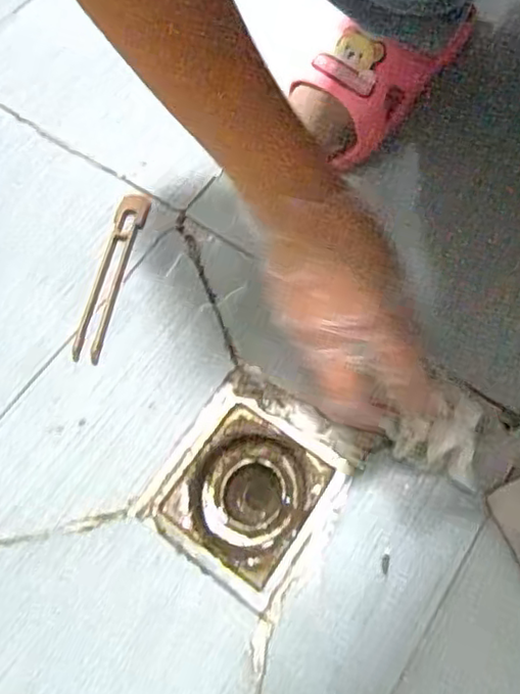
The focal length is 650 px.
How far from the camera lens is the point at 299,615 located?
1.336 feet

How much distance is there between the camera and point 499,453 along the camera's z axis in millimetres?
416

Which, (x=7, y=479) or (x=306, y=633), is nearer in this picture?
(x=306, y=633)

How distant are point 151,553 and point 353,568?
12.4 cm

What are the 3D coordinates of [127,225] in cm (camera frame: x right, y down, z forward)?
(-10.3, -9.8, 51.8)

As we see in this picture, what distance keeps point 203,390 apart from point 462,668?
0.742ft

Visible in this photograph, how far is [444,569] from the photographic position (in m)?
0.399

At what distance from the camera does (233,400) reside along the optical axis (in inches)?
18.09

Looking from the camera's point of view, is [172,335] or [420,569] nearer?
[420,569]

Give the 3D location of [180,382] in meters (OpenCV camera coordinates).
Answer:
(-0.053, 0.022, 0.471)

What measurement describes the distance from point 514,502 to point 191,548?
0.656ft

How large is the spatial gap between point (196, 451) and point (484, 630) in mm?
203

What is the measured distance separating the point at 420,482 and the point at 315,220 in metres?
0.182

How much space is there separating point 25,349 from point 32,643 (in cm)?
18.6

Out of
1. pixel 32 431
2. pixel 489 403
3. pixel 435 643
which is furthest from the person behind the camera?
pixel 32 431

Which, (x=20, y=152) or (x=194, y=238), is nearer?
(x=194, y=238)

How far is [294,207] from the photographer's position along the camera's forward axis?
0.348 metres

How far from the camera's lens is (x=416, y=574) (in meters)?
0.402

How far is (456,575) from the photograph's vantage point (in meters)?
0.396

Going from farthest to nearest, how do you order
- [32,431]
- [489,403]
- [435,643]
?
[32,431] → [489,403] → [435,643]

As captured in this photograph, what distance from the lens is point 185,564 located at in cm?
43.0

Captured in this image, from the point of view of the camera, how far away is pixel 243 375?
0.463 meters

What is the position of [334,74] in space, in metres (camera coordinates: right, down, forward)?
(0.058, -0.216, 0.483)
